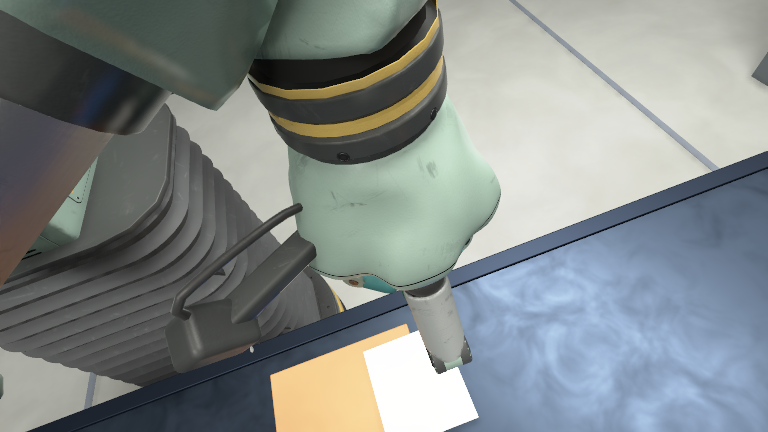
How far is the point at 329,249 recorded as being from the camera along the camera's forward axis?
0.137 meters

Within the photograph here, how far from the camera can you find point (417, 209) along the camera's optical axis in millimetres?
124

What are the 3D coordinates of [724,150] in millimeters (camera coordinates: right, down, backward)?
(1360, -262, -1497)

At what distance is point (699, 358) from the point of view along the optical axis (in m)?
0.430

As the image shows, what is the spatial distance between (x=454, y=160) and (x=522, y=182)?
1588mm

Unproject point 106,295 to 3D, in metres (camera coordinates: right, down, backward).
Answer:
(-0.440, 0.126, -0.594)

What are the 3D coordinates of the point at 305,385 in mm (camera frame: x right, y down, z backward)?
(-104, 224, -495)

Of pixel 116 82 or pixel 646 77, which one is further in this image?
pixel 646 77

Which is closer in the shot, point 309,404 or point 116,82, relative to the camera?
point 116,82

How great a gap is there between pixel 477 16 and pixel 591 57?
78.2 centimetres

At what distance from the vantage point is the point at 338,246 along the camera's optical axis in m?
0.135

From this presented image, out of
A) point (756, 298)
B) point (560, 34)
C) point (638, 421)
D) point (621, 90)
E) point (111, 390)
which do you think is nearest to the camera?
point (638, 421)

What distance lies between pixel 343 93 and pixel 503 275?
487mm

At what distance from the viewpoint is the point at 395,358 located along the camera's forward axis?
0.490m

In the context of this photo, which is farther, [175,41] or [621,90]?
[621,90]

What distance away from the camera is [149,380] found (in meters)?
0.870

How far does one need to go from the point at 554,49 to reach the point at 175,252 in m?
2.163

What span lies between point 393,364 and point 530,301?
0.201 meters

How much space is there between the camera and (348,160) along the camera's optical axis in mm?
111

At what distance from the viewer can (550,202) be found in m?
1.521

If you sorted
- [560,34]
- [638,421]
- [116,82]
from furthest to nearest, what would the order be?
[560,34] > [638,421] > [116,82]

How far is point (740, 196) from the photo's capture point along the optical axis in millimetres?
527

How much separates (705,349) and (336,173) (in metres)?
0.525
